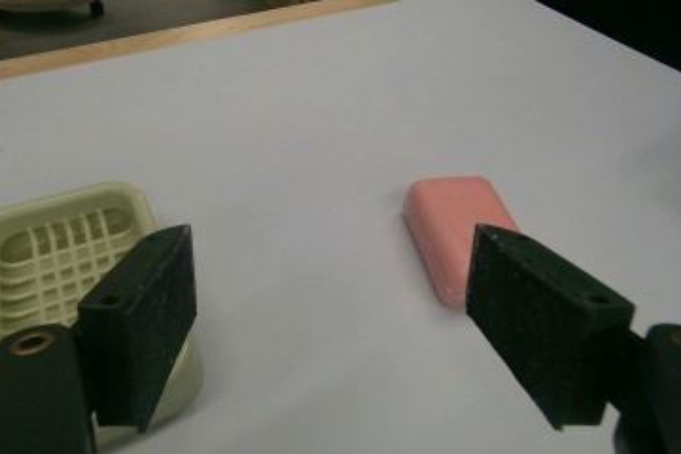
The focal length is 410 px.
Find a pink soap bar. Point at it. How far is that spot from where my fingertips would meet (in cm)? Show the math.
Where the fingertips would meet: at (324, 254), depth ≈ 11.4 cm
Pink soap bar: at (449, 203), depth ≈ 23.6 cm
Ahead = object depth - fingertip depth = 23.6 - 11.4 = 12.2 cm
Right of the fingertips ≈ 8.2 cm
Down from the fingertips ≈ -2.1 cm
Total distance = √(ahead² + right² + down²) = √(12.2² + 8.2² + (-2.1)²) = 14.8 cm
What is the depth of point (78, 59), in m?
0.381
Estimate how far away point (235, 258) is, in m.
0.236
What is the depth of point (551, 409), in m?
0.073
